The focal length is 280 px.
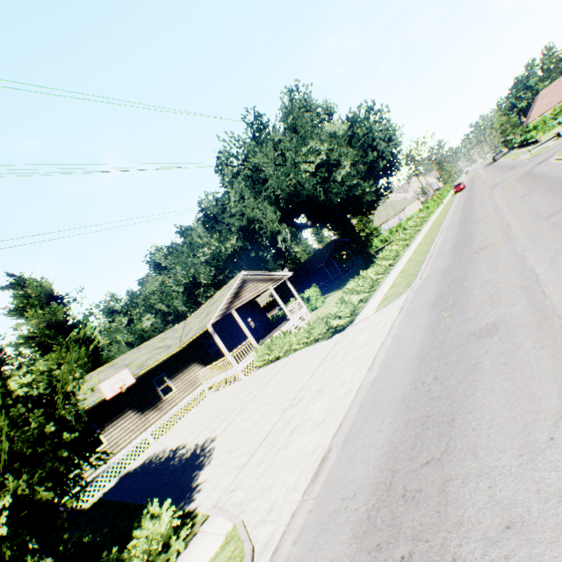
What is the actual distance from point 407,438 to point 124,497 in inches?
538

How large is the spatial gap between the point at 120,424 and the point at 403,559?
62.7 feet

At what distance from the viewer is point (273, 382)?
47.4 ft

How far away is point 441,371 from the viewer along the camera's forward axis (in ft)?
21.4

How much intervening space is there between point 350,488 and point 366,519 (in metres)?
0.74

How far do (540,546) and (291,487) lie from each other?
14.3 feet

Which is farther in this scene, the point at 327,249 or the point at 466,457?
the point at 327,249

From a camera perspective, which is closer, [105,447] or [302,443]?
[302,443]

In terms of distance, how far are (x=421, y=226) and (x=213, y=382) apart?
3060 cm

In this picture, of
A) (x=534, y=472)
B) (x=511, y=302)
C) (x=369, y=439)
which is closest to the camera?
(x=534, y=472)

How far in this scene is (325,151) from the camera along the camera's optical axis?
24.9 m

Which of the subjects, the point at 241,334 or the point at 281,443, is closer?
the point at 281,443

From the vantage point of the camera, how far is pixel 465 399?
523cm

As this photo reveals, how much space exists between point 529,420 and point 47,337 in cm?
3514

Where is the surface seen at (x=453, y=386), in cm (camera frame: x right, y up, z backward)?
(354, -217, -577)

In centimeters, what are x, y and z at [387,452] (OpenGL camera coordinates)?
(199, -321, -525)

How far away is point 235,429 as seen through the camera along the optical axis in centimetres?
1154

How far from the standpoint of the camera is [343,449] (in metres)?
6.12

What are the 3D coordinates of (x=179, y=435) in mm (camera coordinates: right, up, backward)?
(-6040, -9178, -16734)

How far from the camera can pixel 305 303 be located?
29250 mm

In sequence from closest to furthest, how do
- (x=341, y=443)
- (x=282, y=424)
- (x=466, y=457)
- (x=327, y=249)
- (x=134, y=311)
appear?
1. (x=466, y=457)
2. (x=341, y=443)
3. (x=282, y=424)
4. (x=327, y=249)
5. (x=134, y=311)

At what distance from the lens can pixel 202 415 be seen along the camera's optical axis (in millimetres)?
17609

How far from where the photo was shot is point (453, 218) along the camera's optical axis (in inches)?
1098
